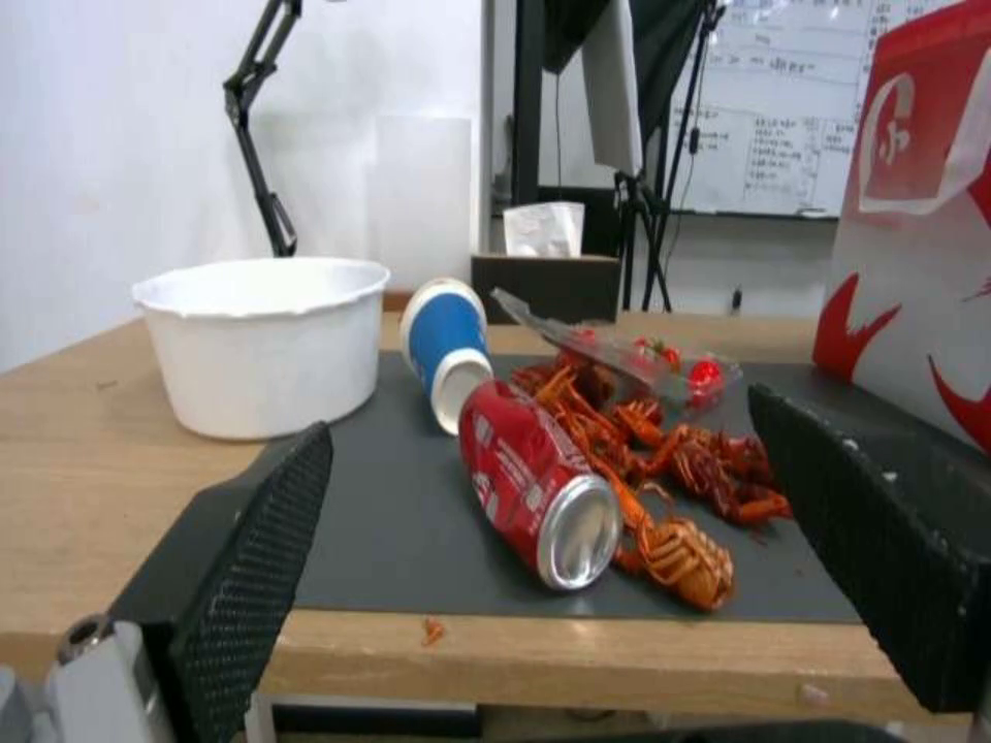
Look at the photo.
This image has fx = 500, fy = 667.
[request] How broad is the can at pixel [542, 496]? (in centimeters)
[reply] 6.6 centimetres
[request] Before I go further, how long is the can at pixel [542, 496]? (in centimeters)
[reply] 14.0 centimetres
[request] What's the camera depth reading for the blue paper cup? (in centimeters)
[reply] 46.4 centimetres
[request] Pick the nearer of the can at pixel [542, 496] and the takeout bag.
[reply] the can
